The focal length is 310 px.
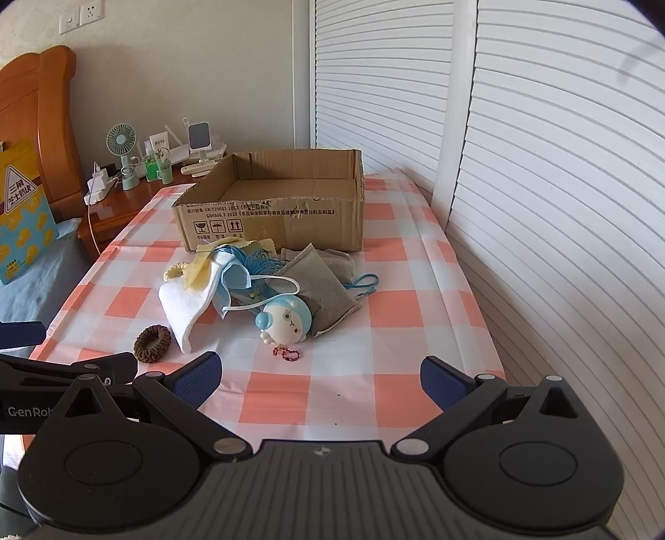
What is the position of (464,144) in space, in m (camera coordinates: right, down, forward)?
(0.216, -0.217, 0.409)

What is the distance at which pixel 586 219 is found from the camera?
0.255 m

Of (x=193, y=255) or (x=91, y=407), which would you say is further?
(x=193, y=255)

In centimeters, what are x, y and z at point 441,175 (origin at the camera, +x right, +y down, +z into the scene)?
(19.9, -18.6, 47.8)

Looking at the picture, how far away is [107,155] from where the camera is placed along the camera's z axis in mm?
835

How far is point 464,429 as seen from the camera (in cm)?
6.4

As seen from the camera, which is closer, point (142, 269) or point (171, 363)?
point (171, 363)

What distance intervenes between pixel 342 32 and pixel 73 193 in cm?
92.2

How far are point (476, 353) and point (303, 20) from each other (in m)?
1.134

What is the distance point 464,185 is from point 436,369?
1.346 feet

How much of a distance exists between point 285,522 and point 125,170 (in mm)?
1000

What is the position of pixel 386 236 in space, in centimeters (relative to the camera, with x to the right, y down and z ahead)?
(8.8, -6.7, 42.7)

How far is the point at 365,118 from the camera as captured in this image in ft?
2.337

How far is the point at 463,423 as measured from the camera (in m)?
0.066

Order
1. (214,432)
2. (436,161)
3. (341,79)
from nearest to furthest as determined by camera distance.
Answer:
(214,432) → (436,161) → (341,79)

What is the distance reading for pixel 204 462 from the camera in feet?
0.192

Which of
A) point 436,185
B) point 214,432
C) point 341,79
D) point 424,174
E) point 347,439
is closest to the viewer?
point 214,432

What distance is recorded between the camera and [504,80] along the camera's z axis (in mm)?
291

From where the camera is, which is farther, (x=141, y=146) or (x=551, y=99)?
(x=141, y=146)

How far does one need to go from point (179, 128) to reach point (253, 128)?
273 mm

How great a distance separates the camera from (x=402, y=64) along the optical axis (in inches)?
19.96

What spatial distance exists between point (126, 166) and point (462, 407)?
3.283ft

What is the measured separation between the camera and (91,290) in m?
0.351
